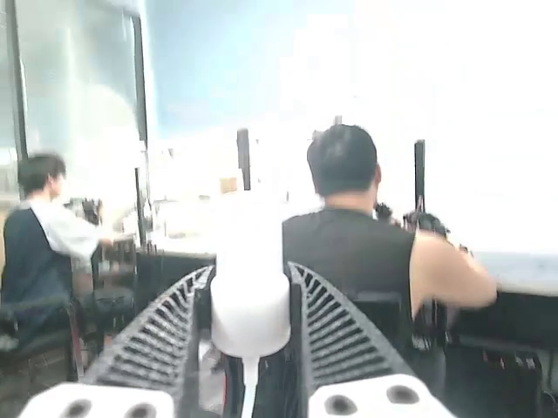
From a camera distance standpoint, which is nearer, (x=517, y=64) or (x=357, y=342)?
(x=357, y=342)

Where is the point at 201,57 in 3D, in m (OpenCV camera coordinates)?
(-0.536, -1.090, 2.948)

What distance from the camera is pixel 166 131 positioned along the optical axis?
10.654ft

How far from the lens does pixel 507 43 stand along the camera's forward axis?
1696 millimetres

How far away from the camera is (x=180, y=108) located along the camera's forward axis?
3.125m

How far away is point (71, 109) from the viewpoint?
9.993ft

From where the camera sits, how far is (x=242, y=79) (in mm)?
2709

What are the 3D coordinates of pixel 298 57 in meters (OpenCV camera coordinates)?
(0.150, -0.889, 2.418)

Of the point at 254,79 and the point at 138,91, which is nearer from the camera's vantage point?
the point at 254,79

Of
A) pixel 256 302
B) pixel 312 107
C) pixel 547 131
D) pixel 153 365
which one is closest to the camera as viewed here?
pixel 153 365

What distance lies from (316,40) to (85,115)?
1917mm

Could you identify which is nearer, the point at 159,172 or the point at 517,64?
the point at 517,64

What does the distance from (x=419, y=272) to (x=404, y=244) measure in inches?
2.33

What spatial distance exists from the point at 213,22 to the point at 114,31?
0.933 m

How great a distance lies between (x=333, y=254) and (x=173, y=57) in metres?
2.829

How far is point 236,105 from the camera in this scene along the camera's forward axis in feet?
9.048

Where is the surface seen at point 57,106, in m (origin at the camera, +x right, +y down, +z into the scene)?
(-1.619, -0.728, 2.984)

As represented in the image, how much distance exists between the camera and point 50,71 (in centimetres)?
293.0

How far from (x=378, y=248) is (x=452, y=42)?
1.494 m

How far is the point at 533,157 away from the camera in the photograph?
5.456 feet

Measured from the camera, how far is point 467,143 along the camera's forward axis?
183.0 cm

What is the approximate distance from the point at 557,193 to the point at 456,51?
2.506 feet

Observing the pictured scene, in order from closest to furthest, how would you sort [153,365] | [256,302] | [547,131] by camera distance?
[153,365], [256,302], [547,131]
